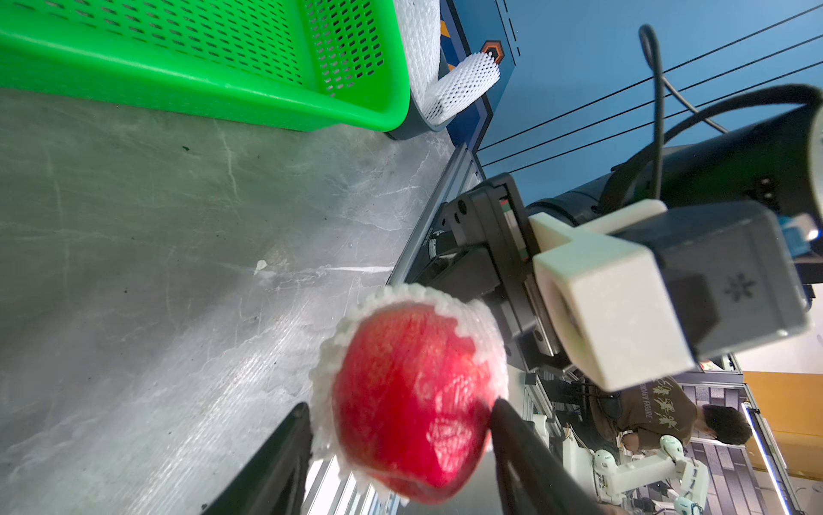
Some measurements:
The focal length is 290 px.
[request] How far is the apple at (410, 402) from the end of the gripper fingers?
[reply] About 0.9 cm.
